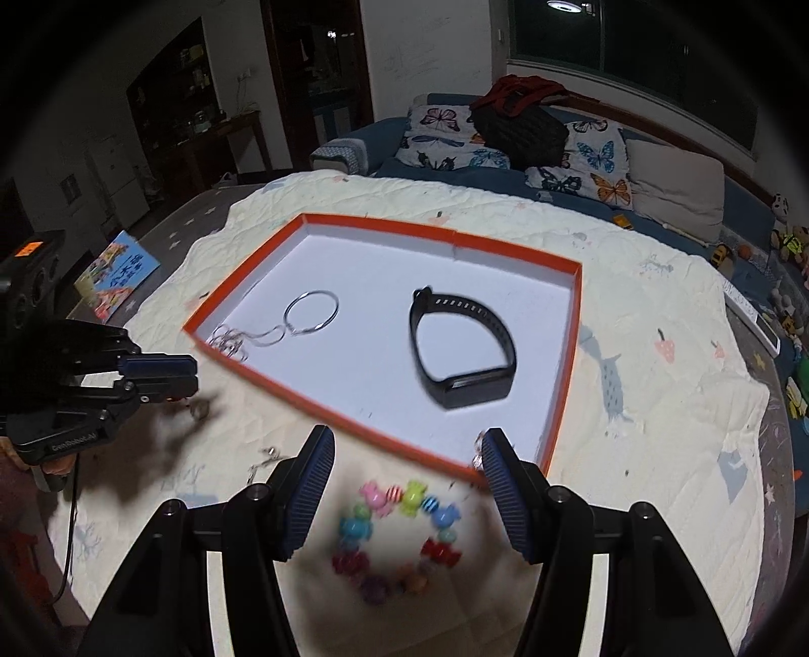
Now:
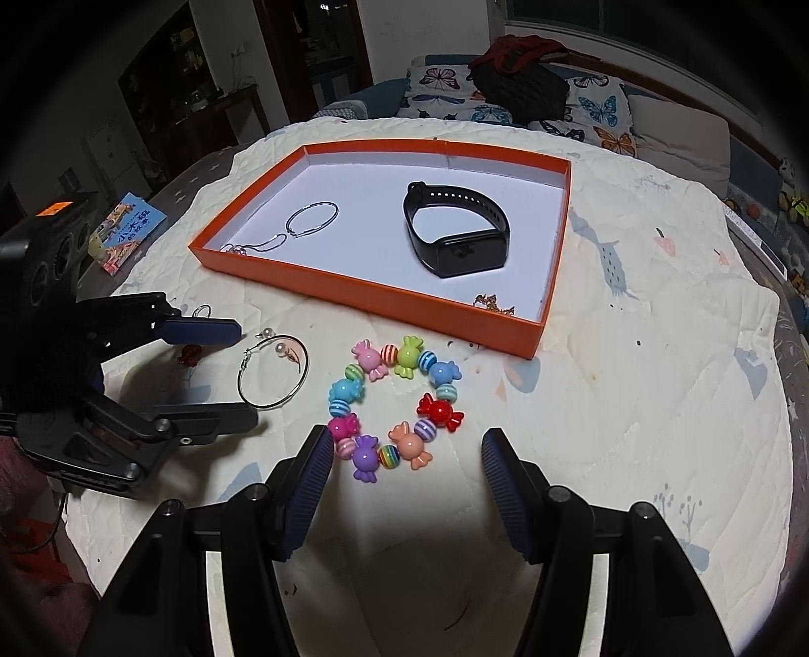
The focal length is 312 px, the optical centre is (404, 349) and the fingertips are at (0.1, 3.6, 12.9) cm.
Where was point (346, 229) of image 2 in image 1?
[347, 331]
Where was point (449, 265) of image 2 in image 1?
[454, 399]
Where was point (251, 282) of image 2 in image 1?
[250, 383]
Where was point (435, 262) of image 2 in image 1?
[440, 395]
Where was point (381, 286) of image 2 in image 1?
[386, 438]
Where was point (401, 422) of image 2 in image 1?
[406, 563]
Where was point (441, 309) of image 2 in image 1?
[447, 465]
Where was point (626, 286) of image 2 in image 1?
[622, 408]
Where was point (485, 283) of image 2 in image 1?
[488, 416]
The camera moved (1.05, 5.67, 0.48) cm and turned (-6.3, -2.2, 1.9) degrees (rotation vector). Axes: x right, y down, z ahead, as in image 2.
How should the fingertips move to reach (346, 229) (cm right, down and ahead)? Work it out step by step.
In image 1: (347, 331)
Lens distortion: too large to triangulate
Depth ≈ 23.1 cm
Right of the camera ≈ -4.6 cm
Down from the camera ≈ -9.5 cm
Offset = (right, down, depth) − fingertips = (-4.6, -9.5, 23.1) − (0.1, 3.6, 12.9) = (-4.7, -13.1, 10.2) cm
Between the fingers? no
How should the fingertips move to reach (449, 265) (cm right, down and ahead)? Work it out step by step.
In image 1: (454, 399)
Lens distortion: small
Corrected for the turn = (454, 399) rotated by (6.3, 2.2, -1.9) degrees = (467, 363)
Shift in y = 363 − 265 = 98 px
Pixels from centre = 363 − 349 = 14 px
Depth = (focal length × move down − pixels from centre × move ahead) / shift = (312 × 5.67 − 14 × 0.48) / 98 = (1769.04 − 6.72) / 98 = 1762.32 / 98 = 18.0 cm
Right of the camera ≈ 2.7 cm
Down from the camera ≈ -5.0 cm
Offset = (right, down, depth) − fingertips = (2.7, -5.0, 18.0) − (0.1, 3.6, 12.9) = (2.6, -8.6, 5.1) cm
Between the fingers? no
